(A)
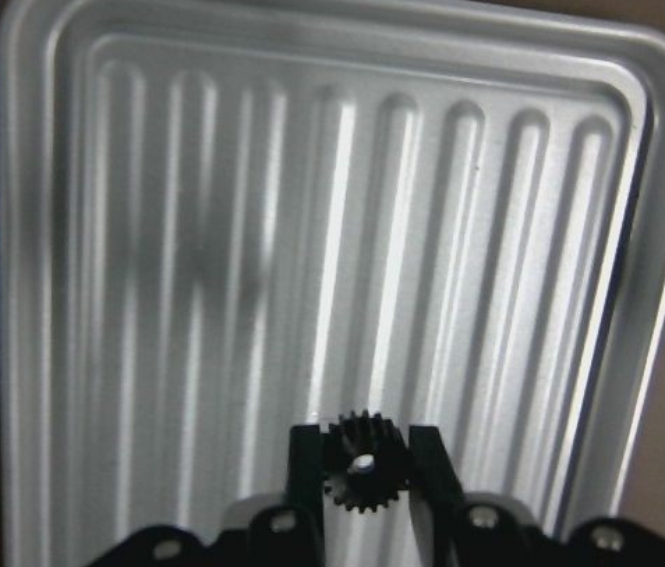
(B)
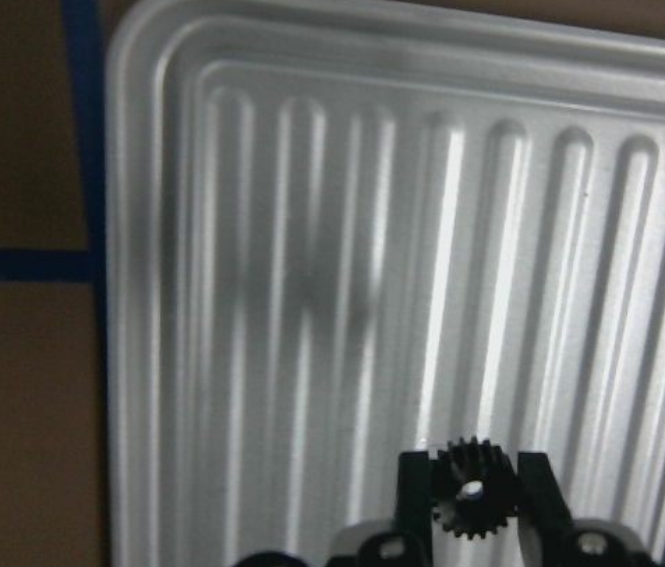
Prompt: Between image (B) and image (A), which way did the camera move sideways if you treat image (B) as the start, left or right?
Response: right

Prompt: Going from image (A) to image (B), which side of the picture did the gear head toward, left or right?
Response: right

